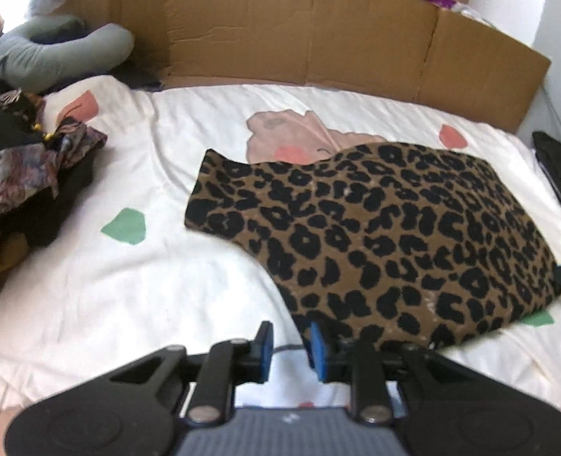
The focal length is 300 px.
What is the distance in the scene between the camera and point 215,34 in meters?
0.470

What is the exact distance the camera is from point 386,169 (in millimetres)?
244

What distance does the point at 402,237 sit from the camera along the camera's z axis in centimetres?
20.0

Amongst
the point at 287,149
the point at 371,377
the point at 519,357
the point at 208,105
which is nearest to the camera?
the point at 371,377

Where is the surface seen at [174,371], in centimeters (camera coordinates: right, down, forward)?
(-3.2, 4.2, 7.4)

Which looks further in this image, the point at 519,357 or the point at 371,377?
the point at 519,357

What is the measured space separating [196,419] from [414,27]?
558 millimetres

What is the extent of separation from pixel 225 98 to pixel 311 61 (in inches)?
7.79

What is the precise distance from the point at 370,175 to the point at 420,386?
0.205m

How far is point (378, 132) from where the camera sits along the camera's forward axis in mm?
372

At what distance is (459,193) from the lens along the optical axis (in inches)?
8.96

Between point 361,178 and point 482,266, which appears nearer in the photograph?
point 482,266

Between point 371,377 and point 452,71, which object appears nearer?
point 371,377

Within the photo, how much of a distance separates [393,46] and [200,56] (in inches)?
14.87

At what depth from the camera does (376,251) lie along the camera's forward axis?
194 mm

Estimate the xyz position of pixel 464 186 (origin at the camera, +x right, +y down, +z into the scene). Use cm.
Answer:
(17.8, -4.5, 23.7)

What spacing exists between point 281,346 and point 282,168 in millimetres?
169

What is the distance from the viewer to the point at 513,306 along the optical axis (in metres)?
0.166

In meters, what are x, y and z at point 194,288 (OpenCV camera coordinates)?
(-0.065, 0.044, 0.204)

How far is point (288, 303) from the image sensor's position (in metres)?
0.188

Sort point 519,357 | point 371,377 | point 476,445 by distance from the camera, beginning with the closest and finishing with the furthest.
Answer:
point 476,445
point 371,377
point 519,357

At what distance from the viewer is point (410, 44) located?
392mm

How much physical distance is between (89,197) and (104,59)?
303 millimetres
